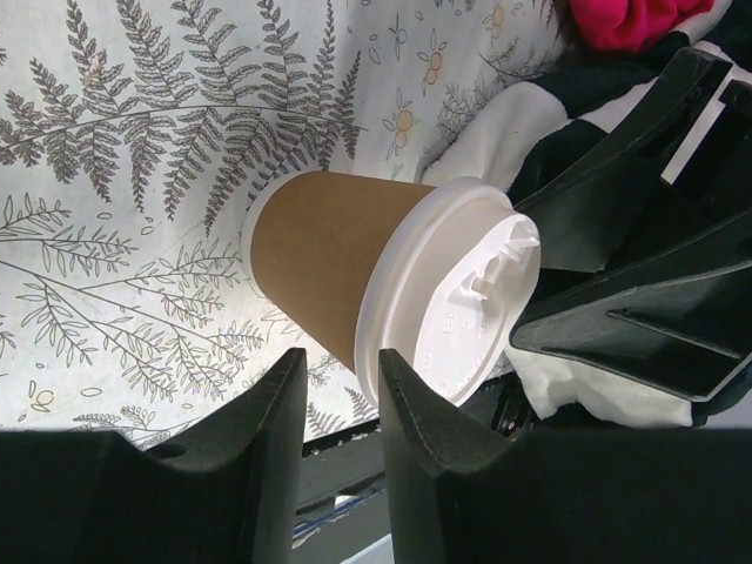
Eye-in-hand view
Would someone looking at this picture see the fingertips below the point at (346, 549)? no
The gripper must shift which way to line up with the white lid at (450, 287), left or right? right
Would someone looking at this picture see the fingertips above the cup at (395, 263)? no
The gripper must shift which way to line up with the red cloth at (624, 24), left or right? right
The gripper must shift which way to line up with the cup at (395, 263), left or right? right
